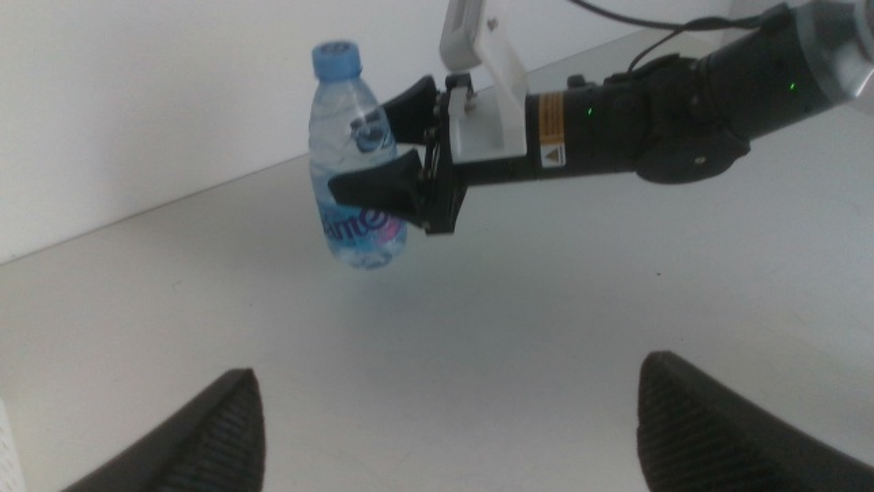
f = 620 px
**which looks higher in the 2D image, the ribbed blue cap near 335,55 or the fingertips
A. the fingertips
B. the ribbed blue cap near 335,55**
B

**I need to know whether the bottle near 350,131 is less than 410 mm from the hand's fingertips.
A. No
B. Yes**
B

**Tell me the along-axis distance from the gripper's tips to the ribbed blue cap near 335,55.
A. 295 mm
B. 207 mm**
A

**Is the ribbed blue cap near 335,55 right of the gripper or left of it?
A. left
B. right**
A

